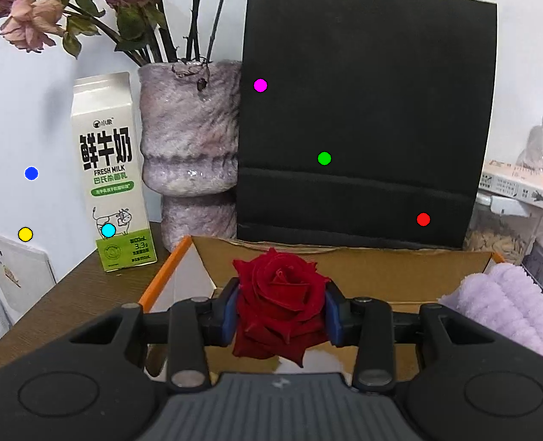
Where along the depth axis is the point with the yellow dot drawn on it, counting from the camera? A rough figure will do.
65 cm or so.

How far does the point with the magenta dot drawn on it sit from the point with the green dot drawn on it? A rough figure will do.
I get 10 cm.

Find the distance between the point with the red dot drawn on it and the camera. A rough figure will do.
The camera is 30 cm from the point with the red dot drawn on it.

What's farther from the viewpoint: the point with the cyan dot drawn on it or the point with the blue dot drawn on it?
That's the point with the blue dot drawn on it.

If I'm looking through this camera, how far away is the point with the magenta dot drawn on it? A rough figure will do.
I'd estimate 29 cm.

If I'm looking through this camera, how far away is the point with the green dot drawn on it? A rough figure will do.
The depth is 30 cm.

